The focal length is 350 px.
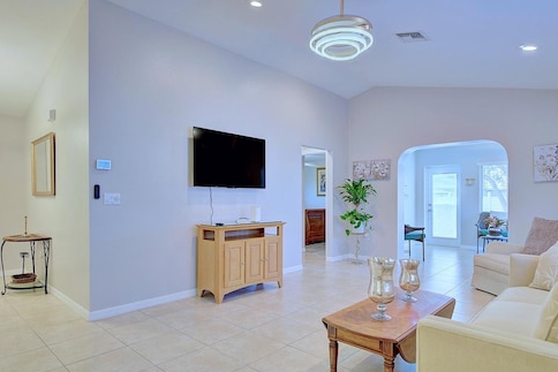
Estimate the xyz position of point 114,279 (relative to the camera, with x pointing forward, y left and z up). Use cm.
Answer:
(341, 169, -96)

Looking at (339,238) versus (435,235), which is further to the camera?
(435,235)

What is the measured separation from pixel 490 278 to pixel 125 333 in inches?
168

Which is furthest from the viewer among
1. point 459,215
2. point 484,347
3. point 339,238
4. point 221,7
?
point 459,215

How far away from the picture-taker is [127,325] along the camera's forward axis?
10.3ft

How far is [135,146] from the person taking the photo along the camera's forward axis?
363 cm

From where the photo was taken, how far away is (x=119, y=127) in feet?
11.5

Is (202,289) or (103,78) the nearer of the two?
(103,78)

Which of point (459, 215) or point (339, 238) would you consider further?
point (459, 215)

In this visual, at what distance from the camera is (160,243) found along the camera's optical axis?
381 centimetres

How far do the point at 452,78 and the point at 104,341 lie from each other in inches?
219

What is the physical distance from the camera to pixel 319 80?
5.98m

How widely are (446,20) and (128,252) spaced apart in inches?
156

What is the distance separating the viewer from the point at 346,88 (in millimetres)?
6486

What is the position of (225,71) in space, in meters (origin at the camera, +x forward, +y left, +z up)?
(4.61, 0.73, 1.51)

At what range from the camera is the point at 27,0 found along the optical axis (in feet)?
10.4

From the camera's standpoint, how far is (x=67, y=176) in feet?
12.1

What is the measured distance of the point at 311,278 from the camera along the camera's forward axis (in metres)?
5.18

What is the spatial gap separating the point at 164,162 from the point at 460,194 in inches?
288

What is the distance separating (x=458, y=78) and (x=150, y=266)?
4972mm

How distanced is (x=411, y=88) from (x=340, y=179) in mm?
2003

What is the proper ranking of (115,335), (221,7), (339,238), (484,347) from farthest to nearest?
1. (339,238)
2. (221,7)
3. (115,335)
4. (484,347)

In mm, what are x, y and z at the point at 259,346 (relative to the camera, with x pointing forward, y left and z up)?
(2754, 161, -1306)
